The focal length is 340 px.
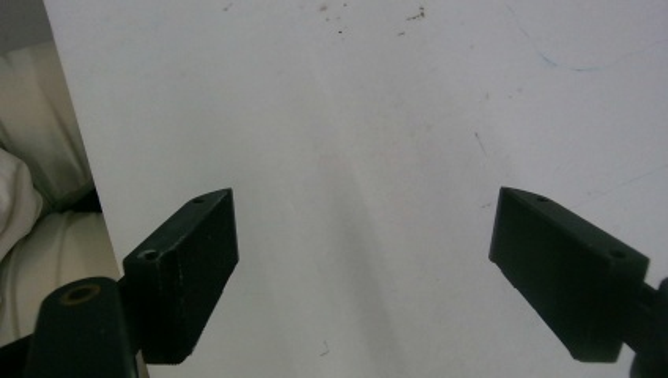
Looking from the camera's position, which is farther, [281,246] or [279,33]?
[279,33]

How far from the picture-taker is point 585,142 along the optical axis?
8.19 inches

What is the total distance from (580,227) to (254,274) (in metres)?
0.165

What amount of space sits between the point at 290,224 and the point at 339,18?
14.2 centimetres

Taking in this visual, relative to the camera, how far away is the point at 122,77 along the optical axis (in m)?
0.228

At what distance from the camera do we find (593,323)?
69mm

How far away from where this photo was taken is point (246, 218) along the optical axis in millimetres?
207

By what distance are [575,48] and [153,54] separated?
0.915 feet

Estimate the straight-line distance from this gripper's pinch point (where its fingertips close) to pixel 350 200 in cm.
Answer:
9.4

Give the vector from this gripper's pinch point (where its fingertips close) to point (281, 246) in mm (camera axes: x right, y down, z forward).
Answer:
(-39, 25, 90)

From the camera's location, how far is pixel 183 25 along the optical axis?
23.3 cm

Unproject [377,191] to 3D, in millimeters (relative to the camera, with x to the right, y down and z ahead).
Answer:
(27, 1, 207)

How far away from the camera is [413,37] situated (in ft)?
0.737

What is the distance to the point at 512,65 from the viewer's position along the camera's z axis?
219 millimetres

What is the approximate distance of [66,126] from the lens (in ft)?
1.209

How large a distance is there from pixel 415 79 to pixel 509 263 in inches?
6.08

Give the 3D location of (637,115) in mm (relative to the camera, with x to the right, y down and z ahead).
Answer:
(189, -46, 210)

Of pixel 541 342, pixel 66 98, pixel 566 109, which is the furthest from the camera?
pixel 66 98

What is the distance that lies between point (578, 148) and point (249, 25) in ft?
0.740

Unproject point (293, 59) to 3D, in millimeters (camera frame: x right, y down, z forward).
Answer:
(-25, -86, 225)

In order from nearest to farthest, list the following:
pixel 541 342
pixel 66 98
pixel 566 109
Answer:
pixel 541 342
pixel 566 109
pixel 66 98

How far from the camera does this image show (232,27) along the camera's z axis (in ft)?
0.759

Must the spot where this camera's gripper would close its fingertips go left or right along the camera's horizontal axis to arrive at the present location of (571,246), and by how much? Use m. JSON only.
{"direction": "right", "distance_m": 0.043}

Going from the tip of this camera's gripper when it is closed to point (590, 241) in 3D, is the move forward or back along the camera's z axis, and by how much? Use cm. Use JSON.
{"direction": "back", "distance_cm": 4.1}

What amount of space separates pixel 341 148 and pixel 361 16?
9.4 centimetres

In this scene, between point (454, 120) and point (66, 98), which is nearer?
point (454, 120)

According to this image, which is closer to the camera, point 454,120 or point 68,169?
point 454,120
